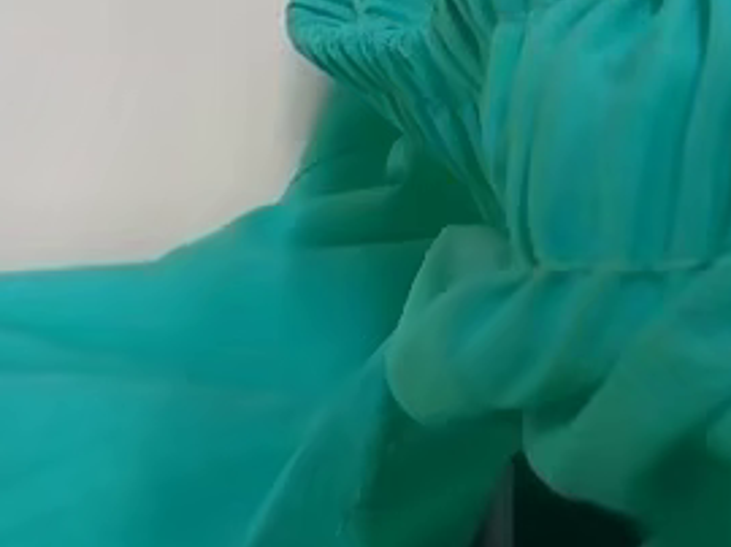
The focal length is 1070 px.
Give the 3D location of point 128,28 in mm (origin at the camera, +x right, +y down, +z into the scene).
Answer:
(-50, -53, 249)

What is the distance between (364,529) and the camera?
0.315ft

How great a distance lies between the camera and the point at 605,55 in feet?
0.206

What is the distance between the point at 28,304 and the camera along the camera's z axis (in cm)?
16.9

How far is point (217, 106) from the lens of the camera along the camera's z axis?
0.231 metres

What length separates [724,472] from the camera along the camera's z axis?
5.7 cm

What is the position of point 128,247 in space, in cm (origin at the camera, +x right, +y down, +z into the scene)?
(-4.4, -0.4, 21.2)

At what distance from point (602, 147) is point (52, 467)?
4.05 inches

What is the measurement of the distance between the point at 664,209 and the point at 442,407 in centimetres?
2.0

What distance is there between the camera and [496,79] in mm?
68

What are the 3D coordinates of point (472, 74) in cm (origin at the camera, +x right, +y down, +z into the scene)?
(0.8, -1.4, 7.6)

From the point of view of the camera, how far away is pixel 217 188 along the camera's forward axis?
0.218 m

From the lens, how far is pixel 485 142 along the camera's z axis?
0.069 meters

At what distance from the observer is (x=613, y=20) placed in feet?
0.208
